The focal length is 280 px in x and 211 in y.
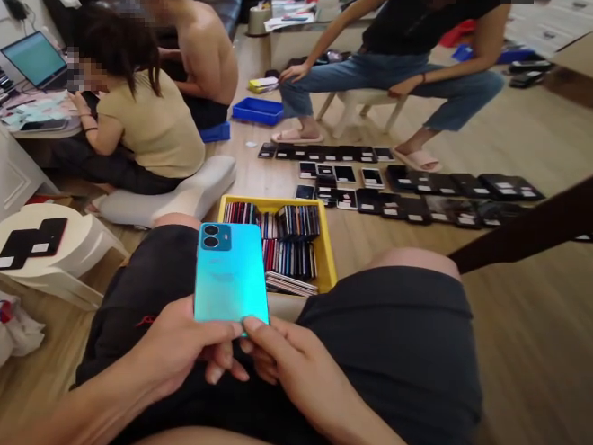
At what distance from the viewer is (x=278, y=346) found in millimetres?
274

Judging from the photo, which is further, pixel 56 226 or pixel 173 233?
pixel 56 226

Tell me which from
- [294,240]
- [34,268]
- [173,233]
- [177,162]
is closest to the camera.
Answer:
[173,233]

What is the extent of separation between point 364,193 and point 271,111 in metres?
0.823

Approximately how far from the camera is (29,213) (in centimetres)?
58.8

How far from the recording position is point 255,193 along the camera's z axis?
1275 mm

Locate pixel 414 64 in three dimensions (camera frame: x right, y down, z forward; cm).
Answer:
(43.3, -84.2, 136.4)

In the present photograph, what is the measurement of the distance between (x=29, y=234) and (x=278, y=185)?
41.19 inches

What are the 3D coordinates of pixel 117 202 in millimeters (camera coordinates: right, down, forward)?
(-676, -102, 951)

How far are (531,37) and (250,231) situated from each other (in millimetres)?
2868

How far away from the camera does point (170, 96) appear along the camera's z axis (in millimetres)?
760

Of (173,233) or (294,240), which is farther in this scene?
(294,240)

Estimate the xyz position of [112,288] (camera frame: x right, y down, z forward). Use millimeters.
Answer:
(-292, 151, 405)

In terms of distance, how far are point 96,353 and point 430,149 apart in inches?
68.37

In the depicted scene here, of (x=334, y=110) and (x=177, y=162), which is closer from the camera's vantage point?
(x=177, y=162)

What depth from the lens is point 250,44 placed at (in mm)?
2619

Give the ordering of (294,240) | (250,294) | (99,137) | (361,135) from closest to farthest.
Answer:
(250,294) < (99,137) < (294,240) < (361,135)

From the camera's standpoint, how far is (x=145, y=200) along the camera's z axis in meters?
0.955

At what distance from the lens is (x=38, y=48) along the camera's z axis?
0.867 meters

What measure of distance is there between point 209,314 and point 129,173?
833 millimetres

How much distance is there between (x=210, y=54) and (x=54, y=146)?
740 millimetres

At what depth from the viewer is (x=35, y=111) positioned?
0.760 meters

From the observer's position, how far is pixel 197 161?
1.000m
